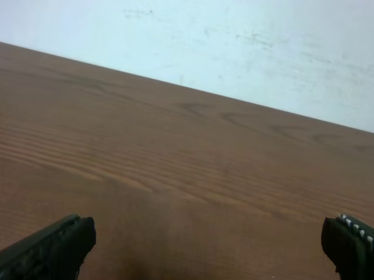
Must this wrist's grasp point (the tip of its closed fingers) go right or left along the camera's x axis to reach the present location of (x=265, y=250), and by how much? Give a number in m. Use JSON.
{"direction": "right", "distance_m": 0.081}

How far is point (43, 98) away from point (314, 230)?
47.5 cm

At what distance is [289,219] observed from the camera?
0.324 metres

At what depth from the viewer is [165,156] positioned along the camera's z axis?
38.7cm

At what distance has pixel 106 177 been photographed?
33.1 cm

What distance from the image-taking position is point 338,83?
1.825ft

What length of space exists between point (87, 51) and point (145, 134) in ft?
1.014

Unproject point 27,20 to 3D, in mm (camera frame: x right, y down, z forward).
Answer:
(-349, -264, 589)

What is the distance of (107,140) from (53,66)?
0.932 ft

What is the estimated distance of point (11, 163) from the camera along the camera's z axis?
0.324 meters

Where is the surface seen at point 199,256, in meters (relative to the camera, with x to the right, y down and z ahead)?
(0.013, 0.122, 0.262)

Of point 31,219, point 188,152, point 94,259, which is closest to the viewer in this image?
point 94,259

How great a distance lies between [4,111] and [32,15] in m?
0.293

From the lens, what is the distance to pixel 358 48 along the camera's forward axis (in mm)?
513

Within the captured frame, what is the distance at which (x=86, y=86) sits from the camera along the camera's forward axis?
519mm

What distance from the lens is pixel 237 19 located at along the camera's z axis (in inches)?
20.57

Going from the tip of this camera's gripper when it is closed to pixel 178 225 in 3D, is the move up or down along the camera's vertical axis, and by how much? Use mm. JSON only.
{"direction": "down", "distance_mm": 64}

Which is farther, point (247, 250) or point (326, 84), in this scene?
point (326, 84)

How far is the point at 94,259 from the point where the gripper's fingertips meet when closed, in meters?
0.194

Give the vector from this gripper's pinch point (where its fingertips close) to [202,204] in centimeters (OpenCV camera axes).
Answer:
(1.3, 4.8, 22.7)

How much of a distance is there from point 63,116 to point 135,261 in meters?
0.275

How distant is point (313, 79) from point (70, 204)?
0.544 meters

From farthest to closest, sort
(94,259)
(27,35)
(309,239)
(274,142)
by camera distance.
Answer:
(27,35), (274,142), (309,239), (94,259)

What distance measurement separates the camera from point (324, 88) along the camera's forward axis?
567 millimetres

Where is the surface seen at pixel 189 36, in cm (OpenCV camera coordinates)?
(0.7, -22.6, 55.5)

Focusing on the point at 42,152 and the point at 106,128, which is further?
the point at 106,128

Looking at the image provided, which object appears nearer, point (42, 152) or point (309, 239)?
point (309, 239)
